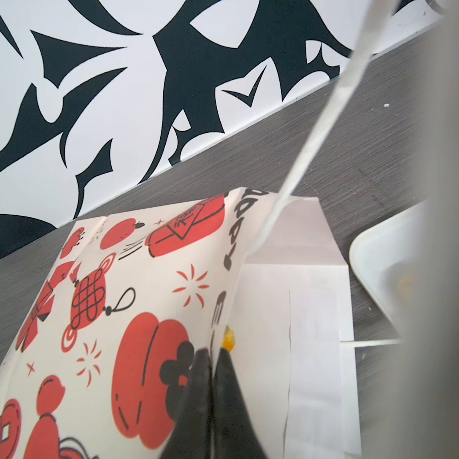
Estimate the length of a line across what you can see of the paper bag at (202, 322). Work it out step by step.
True span: about 29.8 cm
Opposite edges: (22, 324), (350, 322)
Span in pixels = sqrt((350 - 22)^2 + (324 - 322)^2) = 328 px
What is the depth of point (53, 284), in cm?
22.3
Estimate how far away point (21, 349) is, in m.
0.206
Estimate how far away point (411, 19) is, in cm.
45.8
